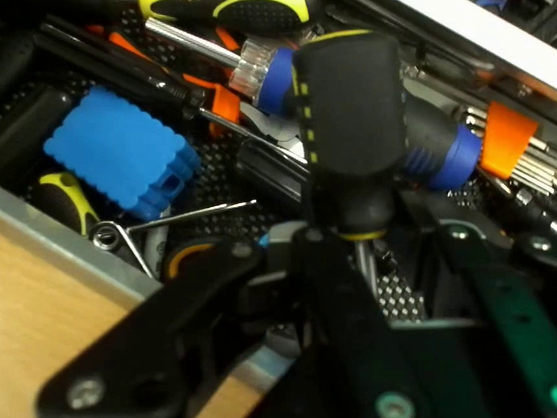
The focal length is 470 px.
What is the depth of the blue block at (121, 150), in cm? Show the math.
Real size ≈ 8.4 cm
Edges: (69, 112), (179, 193)
Apparent size = √((179 − 69)² + (193 − 112)²) = 137 px
Distance = focal length × real size ÷ apparent size = 470 × 8.4 ÷ 137 = 28.8 cm
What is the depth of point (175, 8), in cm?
29.7
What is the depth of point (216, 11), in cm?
29.5
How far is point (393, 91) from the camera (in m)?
0.140
